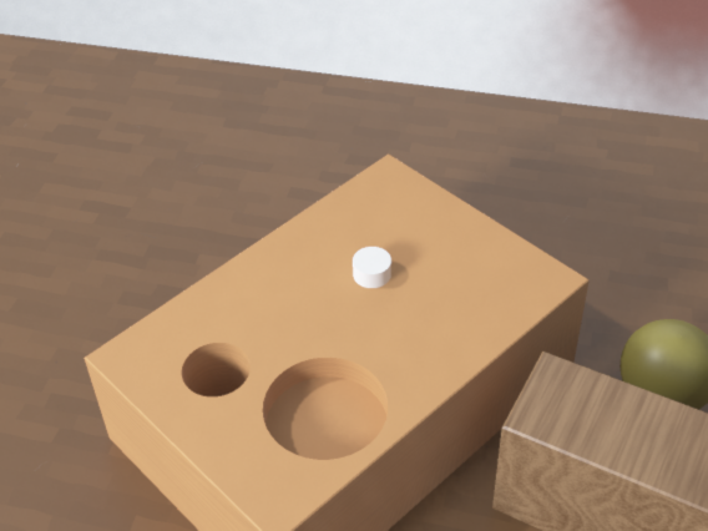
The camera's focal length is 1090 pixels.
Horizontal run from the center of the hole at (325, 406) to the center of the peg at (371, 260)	2.7 inches
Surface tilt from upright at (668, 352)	66°
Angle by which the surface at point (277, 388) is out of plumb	2°
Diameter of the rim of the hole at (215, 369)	1.0 inches
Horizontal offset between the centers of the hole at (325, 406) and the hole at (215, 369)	1.8 inches
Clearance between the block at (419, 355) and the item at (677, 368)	0.8 inches
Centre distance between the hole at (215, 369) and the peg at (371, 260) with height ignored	3.0 inches
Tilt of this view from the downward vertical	44°
